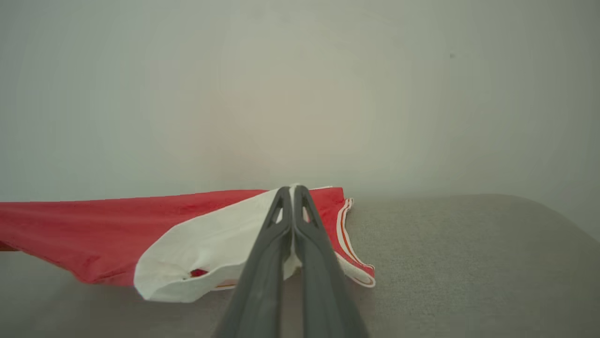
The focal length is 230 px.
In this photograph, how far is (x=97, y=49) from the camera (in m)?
0.468

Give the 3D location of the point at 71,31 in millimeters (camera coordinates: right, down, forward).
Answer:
(-491, -330, 458)

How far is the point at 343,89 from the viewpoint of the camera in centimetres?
43.7

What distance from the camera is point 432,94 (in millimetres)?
416

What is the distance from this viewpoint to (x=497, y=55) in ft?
1.220

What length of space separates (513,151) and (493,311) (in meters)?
0.393

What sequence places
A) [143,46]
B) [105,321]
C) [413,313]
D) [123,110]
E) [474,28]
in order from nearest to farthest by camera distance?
[413,313], [105,321], [474,28], [143,46], [123,110]

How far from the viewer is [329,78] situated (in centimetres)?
43.1

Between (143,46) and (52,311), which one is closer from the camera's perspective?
(52,311)

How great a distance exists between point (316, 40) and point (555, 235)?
453mm

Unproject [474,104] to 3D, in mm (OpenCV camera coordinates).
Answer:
(320, -149, 414)

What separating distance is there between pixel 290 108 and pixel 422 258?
35.6cm

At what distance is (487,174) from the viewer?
1.534 ft

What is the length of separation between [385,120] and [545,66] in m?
0.273

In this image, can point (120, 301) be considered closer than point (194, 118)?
Yes

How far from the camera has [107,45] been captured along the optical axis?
0.462 meters

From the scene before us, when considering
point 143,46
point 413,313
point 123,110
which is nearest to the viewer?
point 413,313

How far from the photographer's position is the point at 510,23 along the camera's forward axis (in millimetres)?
349

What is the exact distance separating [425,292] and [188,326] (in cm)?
23.9

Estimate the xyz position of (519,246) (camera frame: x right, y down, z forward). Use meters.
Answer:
(0.255, 0.071, 0.256)

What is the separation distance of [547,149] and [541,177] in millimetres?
59

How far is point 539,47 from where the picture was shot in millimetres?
355

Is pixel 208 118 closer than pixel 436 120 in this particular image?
No
